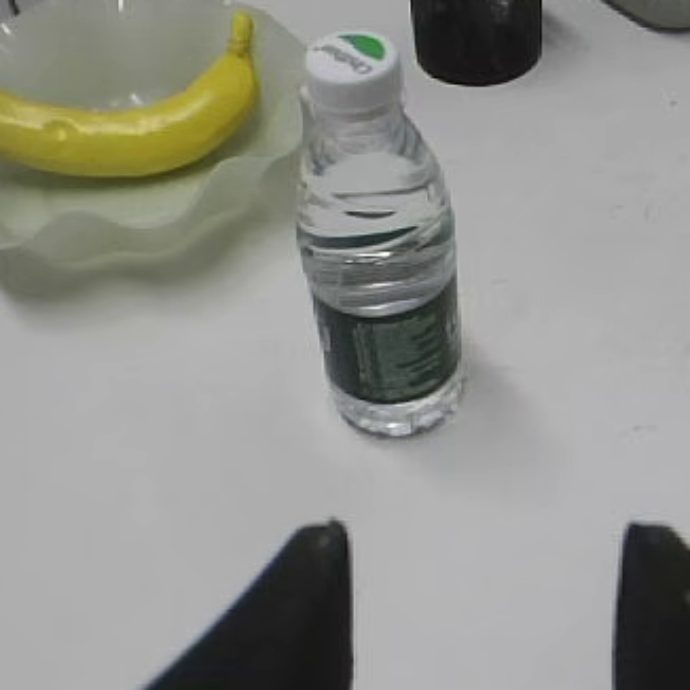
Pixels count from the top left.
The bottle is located 25 centimetres from the end effector's fingertips.
